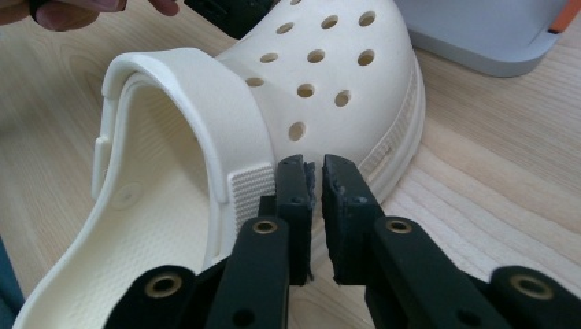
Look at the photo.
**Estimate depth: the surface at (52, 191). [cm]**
23.0 cm

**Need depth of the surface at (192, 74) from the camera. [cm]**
9.1 cm

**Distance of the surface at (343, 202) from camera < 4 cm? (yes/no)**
no

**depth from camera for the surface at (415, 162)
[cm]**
16.8 cm

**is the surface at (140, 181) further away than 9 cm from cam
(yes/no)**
yes

